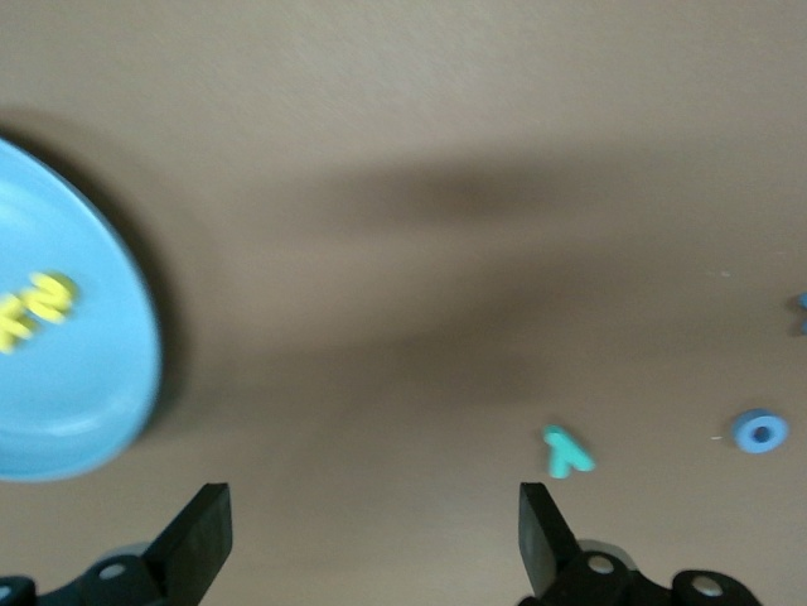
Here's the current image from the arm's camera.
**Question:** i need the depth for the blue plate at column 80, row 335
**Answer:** Approx. 26.1 cm.

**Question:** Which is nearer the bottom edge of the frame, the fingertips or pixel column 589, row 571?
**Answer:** Pixel column 589, row 571.

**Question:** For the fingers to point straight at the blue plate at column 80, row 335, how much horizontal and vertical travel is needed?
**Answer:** 16.6 cm to the left / 3.9 cm up.

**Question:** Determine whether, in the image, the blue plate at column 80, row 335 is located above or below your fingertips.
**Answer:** Above.

